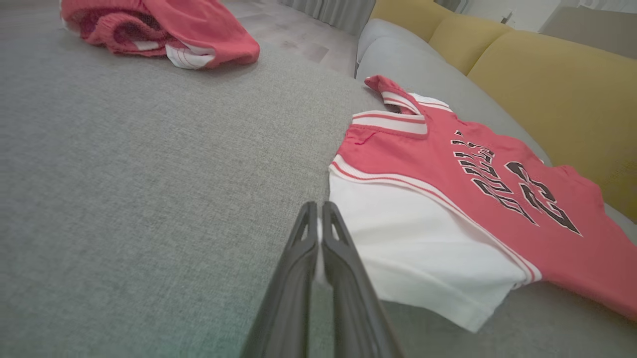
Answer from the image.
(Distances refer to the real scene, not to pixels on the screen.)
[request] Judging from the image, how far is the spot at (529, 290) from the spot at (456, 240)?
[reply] 8.8 cm
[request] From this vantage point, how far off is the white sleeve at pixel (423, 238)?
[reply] 15.1 cm
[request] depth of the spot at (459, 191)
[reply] 20.6 cm
